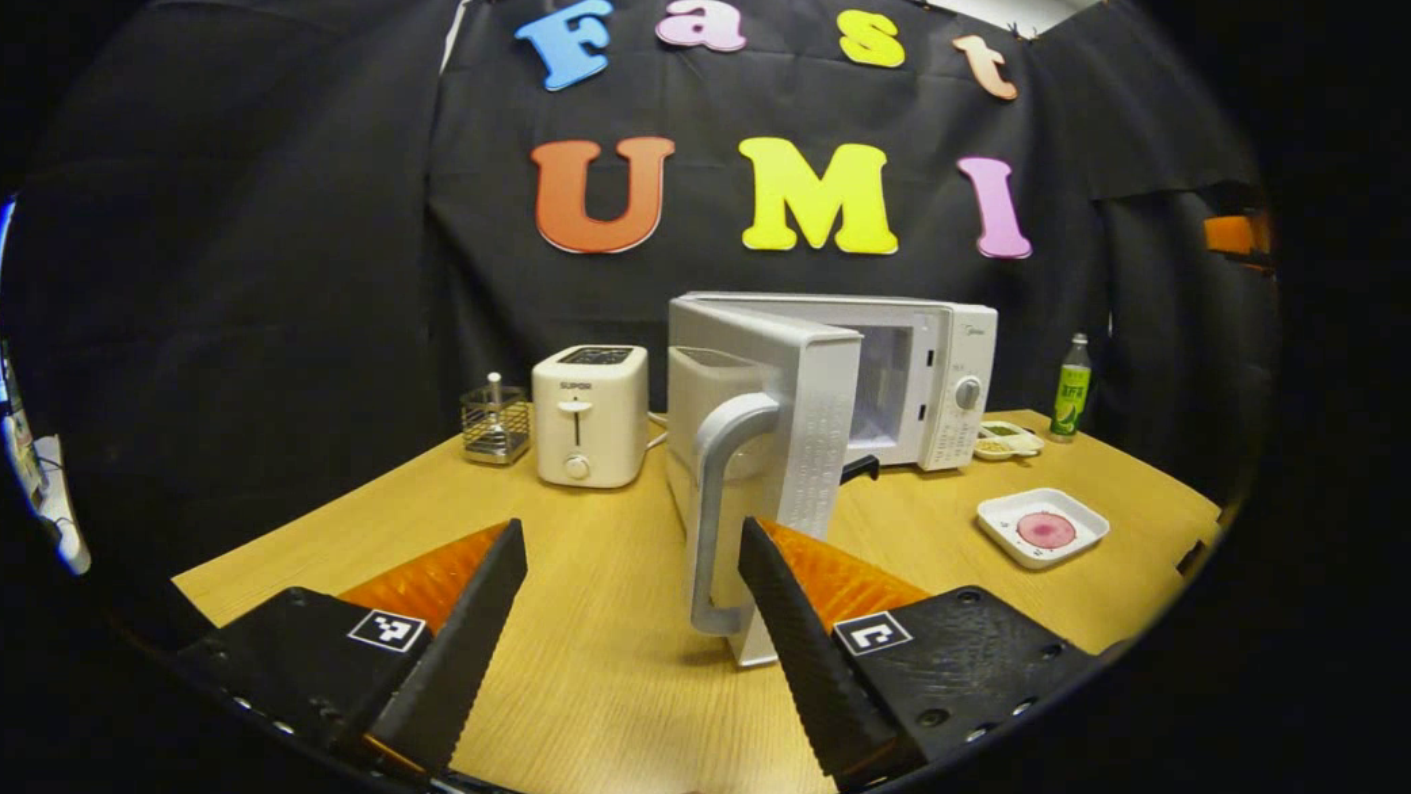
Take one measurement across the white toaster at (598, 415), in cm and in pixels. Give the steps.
Actual span ≈ 12.2 cm
Endpoints: (535, 415), (646, 415)
Span in the image = 646 - 535 = 111 px
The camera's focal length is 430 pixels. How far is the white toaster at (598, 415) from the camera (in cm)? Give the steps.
Distance from the camera = focal length × actual span / span in the image = 430 × 12.2 / 111 = 47.3 cm
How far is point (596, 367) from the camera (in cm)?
46.5
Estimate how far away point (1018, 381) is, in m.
0.743
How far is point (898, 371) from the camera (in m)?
0.487
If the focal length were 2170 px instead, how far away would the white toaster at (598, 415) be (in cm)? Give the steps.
Distance from the camera = focal length × actual span / span in the image = 2170 × 12.2 / 111 = 238.5 cm
